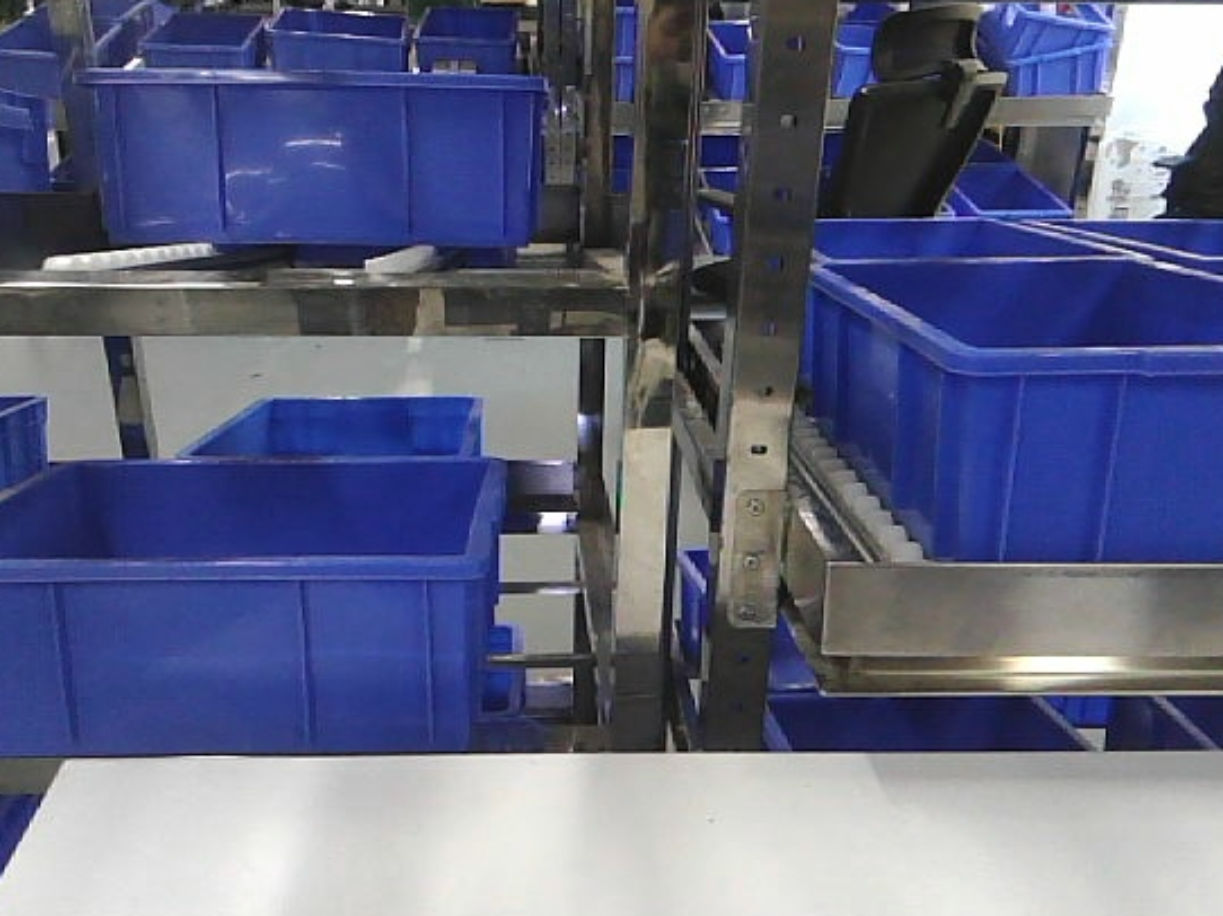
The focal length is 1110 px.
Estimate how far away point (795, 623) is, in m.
0.900
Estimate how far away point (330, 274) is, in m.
0.792
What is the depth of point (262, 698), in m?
0.909
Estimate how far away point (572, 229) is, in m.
1.496
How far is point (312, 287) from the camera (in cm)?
78.2
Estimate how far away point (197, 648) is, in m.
0.893
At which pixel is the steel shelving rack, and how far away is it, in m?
(854, 623), 0.770 m
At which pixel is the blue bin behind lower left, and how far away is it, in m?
(330, 425), 1.612 m
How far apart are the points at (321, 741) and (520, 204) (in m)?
0.587
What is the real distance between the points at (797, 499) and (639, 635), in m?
0.194
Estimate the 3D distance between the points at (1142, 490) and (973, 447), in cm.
12.1
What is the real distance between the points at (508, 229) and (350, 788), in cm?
61.8
